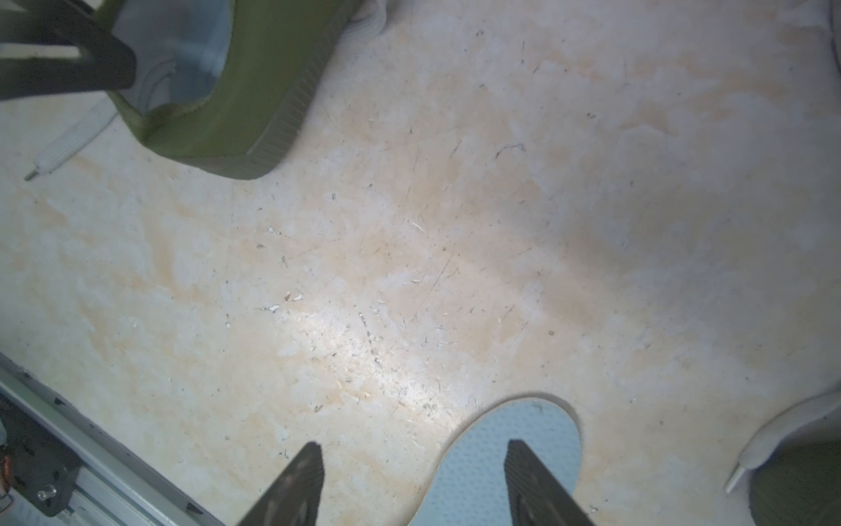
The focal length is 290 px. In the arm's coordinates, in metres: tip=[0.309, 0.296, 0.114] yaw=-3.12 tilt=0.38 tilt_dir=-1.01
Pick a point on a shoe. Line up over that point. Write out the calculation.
Shoe: pixel (254, 91)
Where the gripper would land: (448, 336)
Gap right in the image ≈ -0.094 m
Gap up in the image ≈ 0.128 m
Image right, in the arm's axes = (cos(yaw), sin(yaw)) = (cos(-3.12), sin(-3.12)) = (-1.000, -0.022)
Image up, in the arm's axes = (-sin(yaw), cos(yaw)) = (0.022, -1.000)
Move = gap right × image right + gap up × image up = -0.094 × (-1.000, -0.022) + 0.128 × (0.022, -1.000) = (0.097, -0.126) m
Target = tip + move = (0.309, 0.296) + (0.097, -0.126) = (0.406, 0.170) m
Length of the move = √(0.097² + (-0.126)²) = 0.159 m
Lined up to begin with (within 0.02 m)? 0.159 ≥ 0.02, so no
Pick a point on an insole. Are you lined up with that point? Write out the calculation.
Insole: pixel (478, 460)
Where the gripper would land: (448, 336)
Gap right in the image ≈ 0.021 m
Gap up in the image ≈ -0.076 m
Image right, in the arm's axes = (cos(yaw), sin(yaw)) = (cos(-3.12), sin(-3.12)) = (-1.000, -0.022)
Image up, in the arm's axes = (-sin(yaw), cos(yaw)) = (0.022, -1.000)
Move = gap right × image right + gap up × image up = 0.021 × (-1.000, -0.022) + (-0.076) × (0.022, -1.000) = (-0.023, 0.076) m
Target = tip + move = (0.309, 0.296) + (-0.023, 0.076) = (0.286, 0.372) m
Length of the move = √((-0.023)² + 0.076²) = 0.079 m
Lined up (within 0.02 m)? 0.079 ≥ 0.02, so no
